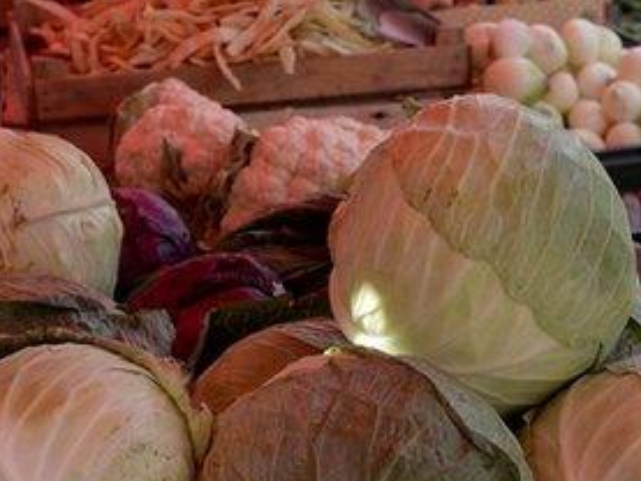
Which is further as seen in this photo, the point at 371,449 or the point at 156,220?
the point at 156,220

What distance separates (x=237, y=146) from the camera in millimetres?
3147

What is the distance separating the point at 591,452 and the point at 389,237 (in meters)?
0.29

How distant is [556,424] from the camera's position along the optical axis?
1452 millimetres

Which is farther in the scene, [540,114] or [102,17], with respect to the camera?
[102,17]

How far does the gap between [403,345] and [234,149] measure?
5.80 feet

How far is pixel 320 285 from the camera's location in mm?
2186

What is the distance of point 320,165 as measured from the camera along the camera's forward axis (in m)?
2.93

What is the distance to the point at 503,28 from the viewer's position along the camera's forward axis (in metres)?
4.65

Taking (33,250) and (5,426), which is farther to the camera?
(33,250)

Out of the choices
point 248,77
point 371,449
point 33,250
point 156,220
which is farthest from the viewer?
point 248,77

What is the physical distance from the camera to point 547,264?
1.42 metres

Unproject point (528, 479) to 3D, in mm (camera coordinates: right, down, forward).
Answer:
(192, 221, 1297)

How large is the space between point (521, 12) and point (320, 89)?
1274 millimetres

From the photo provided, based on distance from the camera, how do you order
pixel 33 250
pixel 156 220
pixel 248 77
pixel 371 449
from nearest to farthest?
pixel 371 449 → pixel 33 250 → pixel 156 220 → pixel 248 77

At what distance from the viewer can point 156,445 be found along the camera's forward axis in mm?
1359

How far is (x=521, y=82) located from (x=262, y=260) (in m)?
2.40

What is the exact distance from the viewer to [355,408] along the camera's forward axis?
4.25 feet

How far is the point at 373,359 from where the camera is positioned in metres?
1.34

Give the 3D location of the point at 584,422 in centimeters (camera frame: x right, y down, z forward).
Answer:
(27, 18, 143)

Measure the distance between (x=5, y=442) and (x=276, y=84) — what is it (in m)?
2.92

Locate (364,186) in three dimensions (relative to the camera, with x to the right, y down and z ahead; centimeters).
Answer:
(5, -6, 153)

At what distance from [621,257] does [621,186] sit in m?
2.89
